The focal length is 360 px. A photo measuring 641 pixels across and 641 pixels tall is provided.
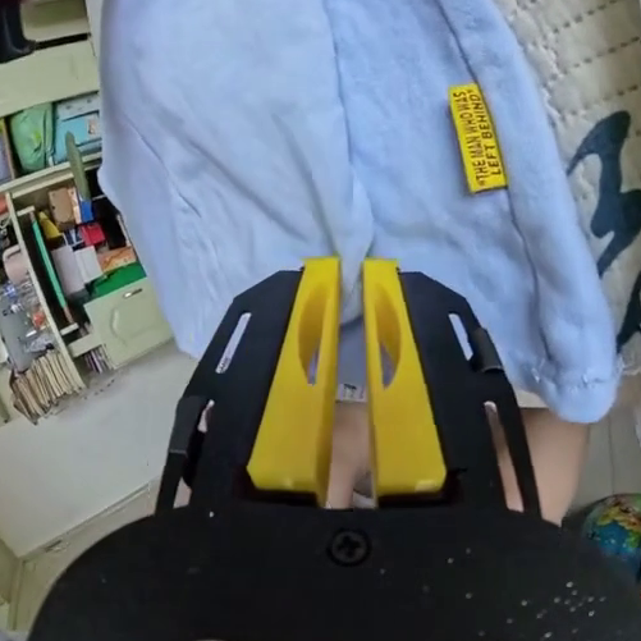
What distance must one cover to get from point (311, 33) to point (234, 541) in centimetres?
17.2

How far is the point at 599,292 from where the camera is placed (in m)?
0.100

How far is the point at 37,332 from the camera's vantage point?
1.836m

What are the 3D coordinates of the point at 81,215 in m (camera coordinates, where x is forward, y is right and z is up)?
(1.899, -1.497, 0.592)

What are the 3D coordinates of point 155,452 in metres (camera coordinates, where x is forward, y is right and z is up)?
(2.673, -1.327, -1.075)

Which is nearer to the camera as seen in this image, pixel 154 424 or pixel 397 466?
pixel 397 466

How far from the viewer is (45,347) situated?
188.1 cm

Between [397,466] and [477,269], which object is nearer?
[397,466]

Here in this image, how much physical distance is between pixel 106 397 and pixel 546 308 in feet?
9.531

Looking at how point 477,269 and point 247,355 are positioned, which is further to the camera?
point 477,269

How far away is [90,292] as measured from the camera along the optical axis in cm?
216.9

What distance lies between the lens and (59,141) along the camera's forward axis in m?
1.843

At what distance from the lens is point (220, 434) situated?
2.83 inches

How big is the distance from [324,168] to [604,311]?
0.418 ft

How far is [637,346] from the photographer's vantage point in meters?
0.105

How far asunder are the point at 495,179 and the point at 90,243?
2.580 m

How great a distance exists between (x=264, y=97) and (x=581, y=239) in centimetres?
14.9

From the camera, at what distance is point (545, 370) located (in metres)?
0.125

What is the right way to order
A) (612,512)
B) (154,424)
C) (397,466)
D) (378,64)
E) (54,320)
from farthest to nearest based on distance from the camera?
(154,424) → (54,320) → (612,512) → (378,64) → (397,466)

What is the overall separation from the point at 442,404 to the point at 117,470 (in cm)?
303.8

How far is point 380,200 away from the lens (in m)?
0.157

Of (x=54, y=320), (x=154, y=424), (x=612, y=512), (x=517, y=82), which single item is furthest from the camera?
(x=154, y=424)

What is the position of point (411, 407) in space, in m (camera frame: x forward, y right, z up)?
(0.074, 0.019, -0.019)
